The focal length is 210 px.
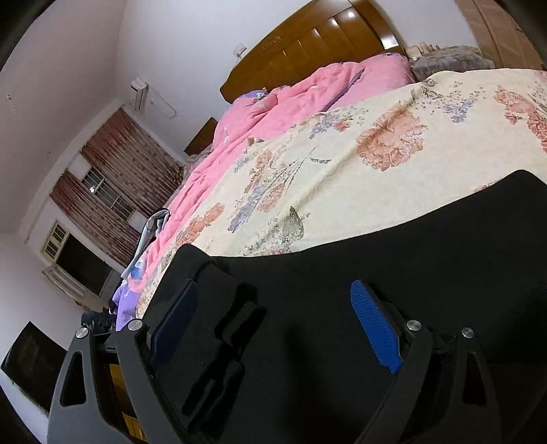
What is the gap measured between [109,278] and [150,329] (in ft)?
14.720

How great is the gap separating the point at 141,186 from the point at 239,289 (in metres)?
4.344

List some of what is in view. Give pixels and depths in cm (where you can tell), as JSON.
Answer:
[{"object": "curtained window", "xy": [116, 184]}, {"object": "wooden headboard", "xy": [315, 41]}, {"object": "pants", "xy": [410, 256], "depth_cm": 9.9}, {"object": "pink quilt", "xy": [280, 99]}]

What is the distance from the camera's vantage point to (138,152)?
136.19 inches

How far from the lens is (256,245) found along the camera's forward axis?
0.831 feet

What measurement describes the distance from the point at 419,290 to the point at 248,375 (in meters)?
0.127

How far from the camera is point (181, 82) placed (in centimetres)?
211.9

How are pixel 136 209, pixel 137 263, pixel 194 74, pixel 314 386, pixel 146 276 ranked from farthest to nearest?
1. pixel 136 209
2. pixel 194 74
3. pixel 137 263
4. pixel 146 276
5. pixel 314 386

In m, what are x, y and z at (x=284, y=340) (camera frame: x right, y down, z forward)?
(0.006, 0.077, 0.129)

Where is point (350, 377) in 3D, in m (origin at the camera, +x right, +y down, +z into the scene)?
(0.039, 0.078, 0.084)

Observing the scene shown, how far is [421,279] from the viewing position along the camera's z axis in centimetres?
8.9

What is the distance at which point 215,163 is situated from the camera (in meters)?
1.114

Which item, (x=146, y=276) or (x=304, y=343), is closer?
(x=304, y=343)

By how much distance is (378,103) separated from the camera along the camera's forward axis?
258mm

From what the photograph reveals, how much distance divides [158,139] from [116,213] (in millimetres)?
1734

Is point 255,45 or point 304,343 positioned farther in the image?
point 255,45

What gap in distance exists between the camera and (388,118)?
209 mm

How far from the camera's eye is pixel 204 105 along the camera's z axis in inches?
92.53
